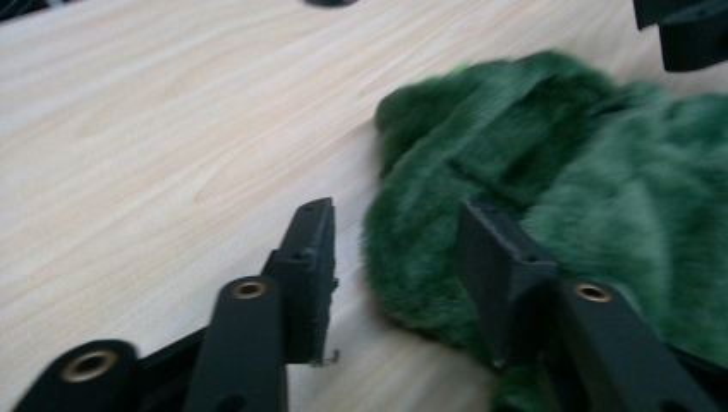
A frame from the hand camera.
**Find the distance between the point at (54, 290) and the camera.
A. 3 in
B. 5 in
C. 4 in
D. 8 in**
B

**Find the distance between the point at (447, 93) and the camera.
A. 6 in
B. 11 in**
A

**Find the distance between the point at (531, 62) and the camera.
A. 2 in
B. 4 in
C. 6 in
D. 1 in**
C

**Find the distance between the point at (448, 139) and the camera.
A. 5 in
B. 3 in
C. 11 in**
A

